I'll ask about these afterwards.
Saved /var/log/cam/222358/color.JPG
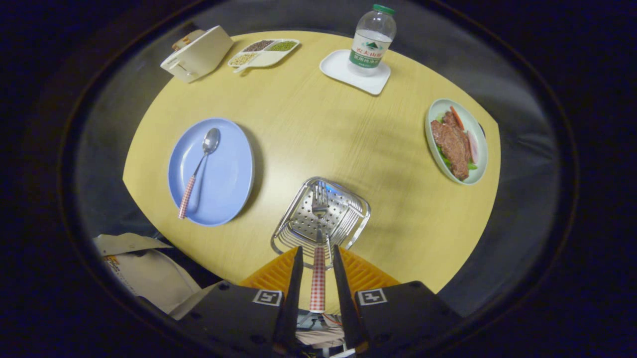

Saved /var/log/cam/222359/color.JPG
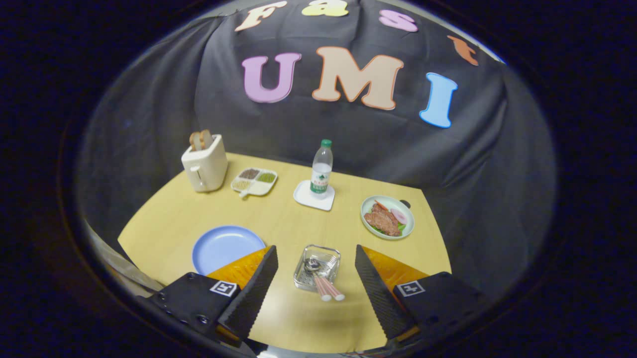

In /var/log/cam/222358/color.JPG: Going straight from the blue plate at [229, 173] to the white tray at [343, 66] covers 342 millimeters.
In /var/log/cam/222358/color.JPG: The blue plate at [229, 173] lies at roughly 259 millimeters from the camera.
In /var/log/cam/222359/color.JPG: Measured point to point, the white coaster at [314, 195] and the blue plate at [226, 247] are 341 millimeters apart.
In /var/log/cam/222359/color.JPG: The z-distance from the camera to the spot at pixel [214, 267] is 289 millimeters.
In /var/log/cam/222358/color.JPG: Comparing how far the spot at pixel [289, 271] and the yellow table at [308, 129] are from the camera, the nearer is the spot at pixel [289, 271].
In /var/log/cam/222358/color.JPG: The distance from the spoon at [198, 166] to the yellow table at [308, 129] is 231 millimeters.
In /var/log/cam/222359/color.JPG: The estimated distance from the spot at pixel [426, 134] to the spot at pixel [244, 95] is 854 millimeters.
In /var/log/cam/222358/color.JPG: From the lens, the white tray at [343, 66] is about 256 millimeters away.
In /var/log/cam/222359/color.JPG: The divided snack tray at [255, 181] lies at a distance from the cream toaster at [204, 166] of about 206 millimeters.
